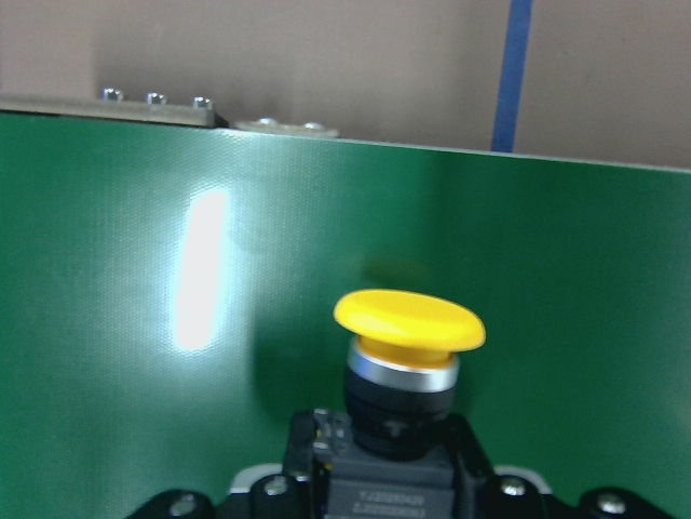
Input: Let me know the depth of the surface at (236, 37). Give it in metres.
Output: 0.219 metres
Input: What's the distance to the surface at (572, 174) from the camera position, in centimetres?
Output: 16.3 centimetres
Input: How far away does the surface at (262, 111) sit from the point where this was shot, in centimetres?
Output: 22.3 centimetres
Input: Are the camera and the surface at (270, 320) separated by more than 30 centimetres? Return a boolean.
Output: false
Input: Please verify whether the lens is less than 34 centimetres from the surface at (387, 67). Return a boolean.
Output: true
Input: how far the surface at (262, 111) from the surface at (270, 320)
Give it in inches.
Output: 4.1 inches
